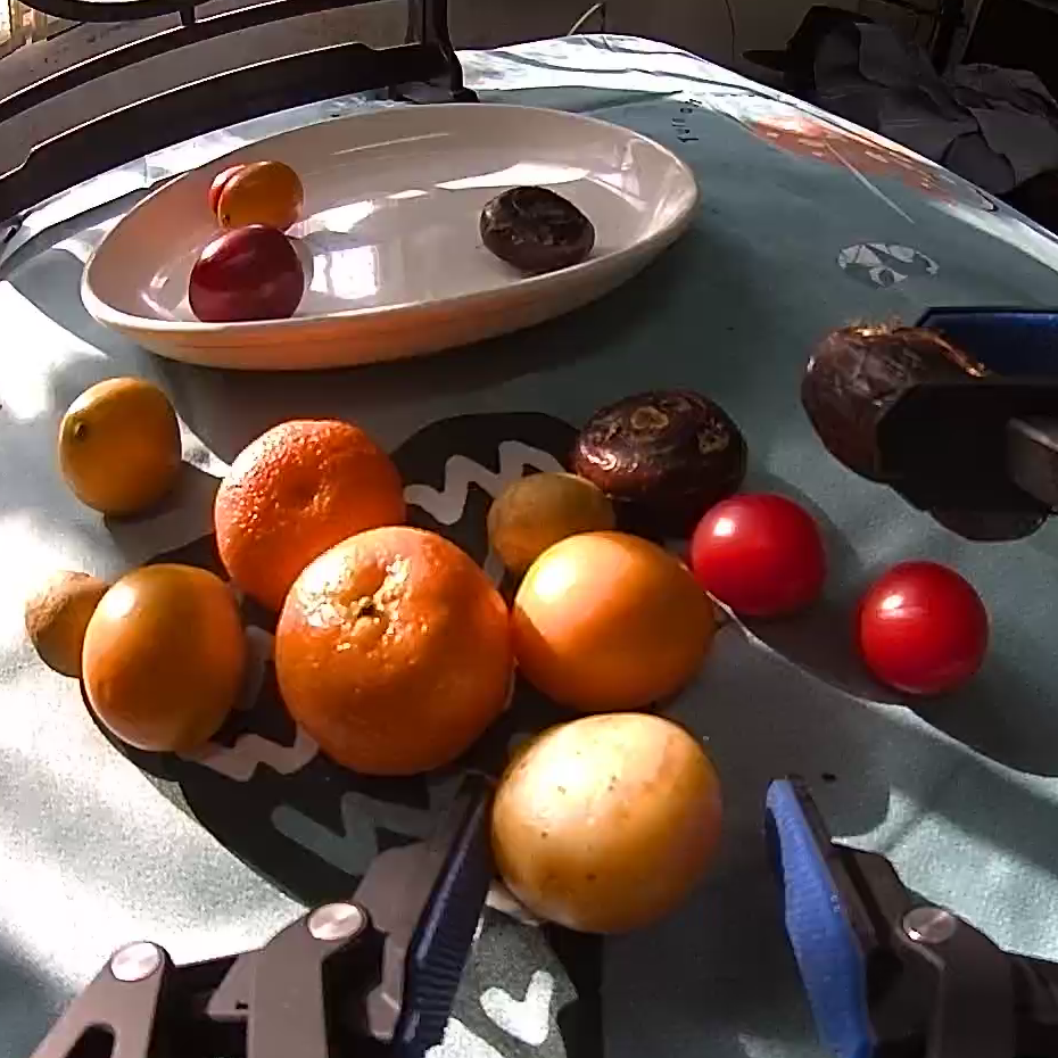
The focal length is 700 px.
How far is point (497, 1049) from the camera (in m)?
0.103
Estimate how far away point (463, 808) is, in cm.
10.5
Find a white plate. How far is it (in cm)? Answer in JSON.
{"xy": [399, 184], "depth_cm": 28.9}
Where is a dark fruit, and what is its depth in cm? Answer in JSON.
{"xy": [531, 231], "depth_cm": 21.9}
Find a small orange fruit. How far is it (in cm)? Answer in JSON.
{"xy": [393, 631], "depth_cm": 11.1}
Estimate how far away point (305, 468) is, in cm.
13.5
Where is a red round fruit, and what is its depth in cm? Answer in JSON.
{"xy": [759, 560], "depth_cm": 15.0}
